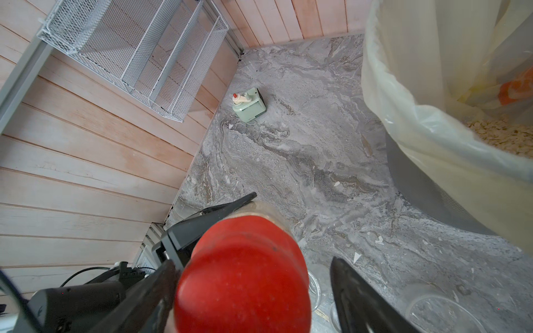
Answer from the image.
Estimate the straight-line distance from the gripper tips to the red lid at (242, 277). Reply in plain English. Straight-line range from the fingertips to the red lid at (242, 277): 2.6 centimetres.
